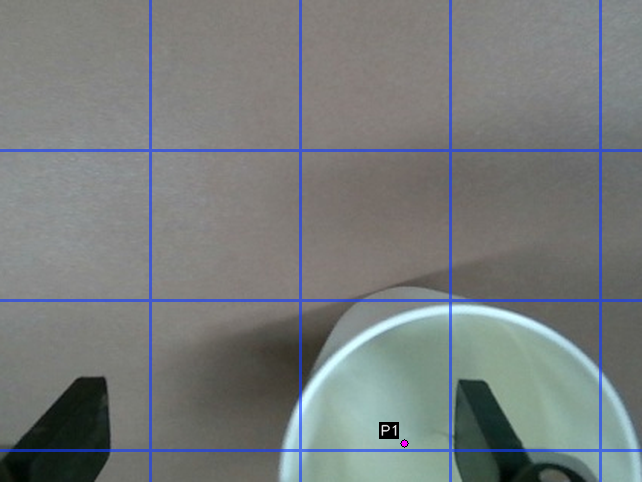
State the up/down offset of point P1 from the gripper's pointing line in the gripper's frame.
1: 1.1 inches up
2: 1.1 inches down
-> 2: 1.1 inches down
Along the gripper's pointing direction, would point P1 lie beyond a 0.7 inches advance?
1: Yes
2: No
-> 1: Yes
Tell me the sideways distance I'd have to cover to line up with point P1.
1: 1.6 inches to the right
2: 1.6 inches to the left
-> 1: 1.6 inches to the right
